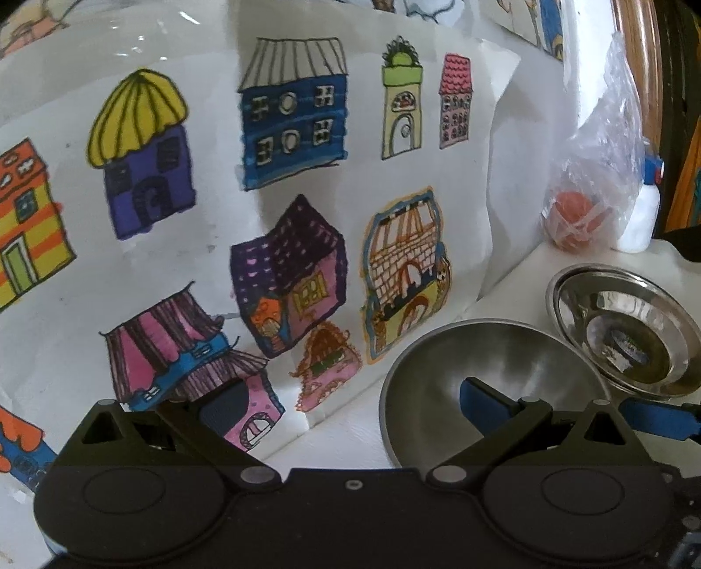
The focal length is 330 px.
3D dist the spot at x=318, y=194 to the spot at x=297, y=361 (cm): 8.6
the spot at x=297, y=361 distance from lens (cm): 17.0
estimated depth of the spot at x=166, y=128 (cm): 8.4
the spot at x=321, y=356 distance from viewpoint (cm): 18.0
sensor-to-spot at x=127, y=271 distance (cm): 9.6
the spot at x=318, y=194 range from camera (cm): 14.0
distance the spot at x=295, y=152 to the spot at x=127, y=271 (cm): 8.0
